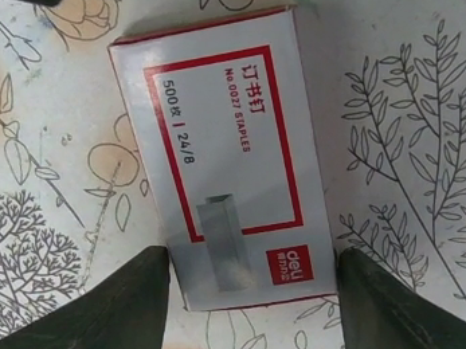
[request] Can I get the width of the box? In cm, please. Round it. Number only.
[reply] 4
